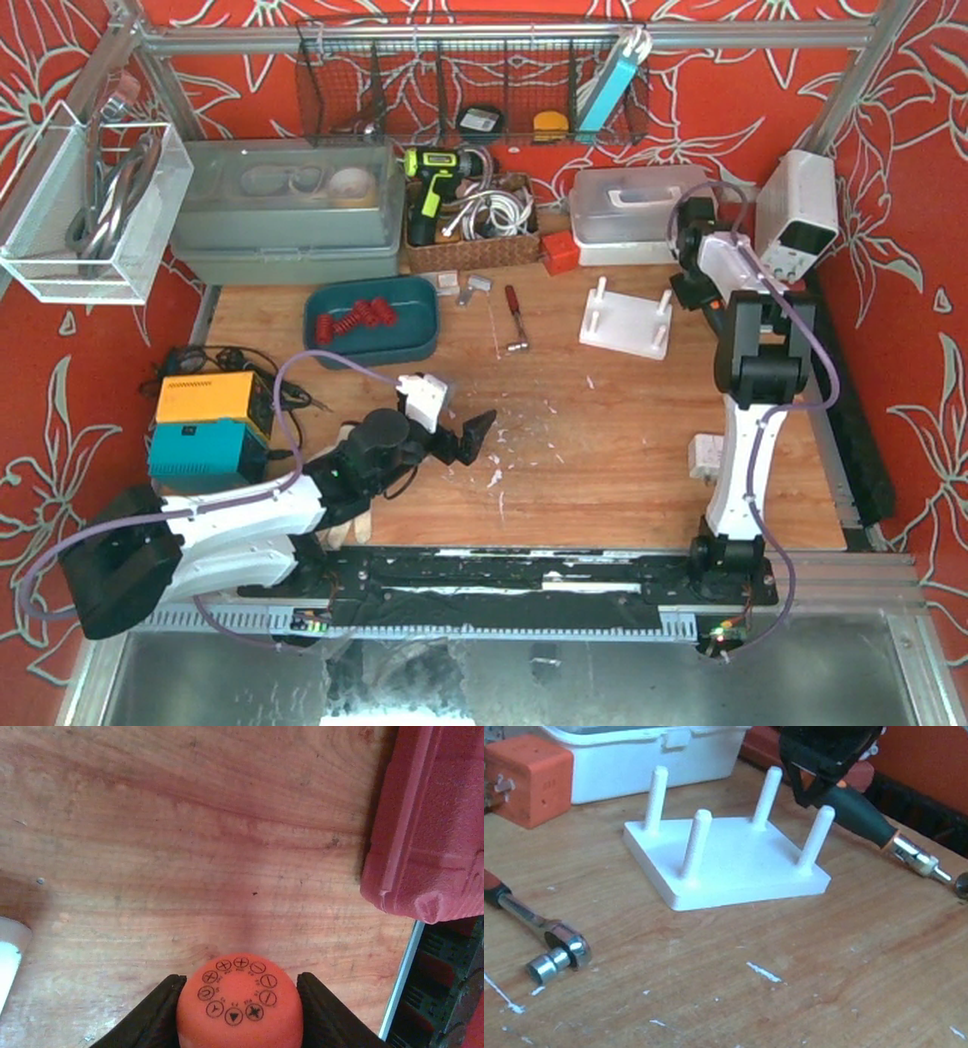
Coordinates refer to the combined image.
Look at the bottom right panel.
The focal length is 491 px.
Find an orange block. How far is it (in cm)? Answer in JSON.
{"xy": [528, 779], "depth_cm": 41.2}
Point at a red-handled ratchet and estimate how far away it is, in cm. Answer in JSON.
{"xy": [519, 906], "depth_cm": 33.5}
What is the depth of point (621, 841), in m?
0.457
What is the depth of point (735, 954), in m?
0.362
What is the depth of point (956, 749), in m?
0.622
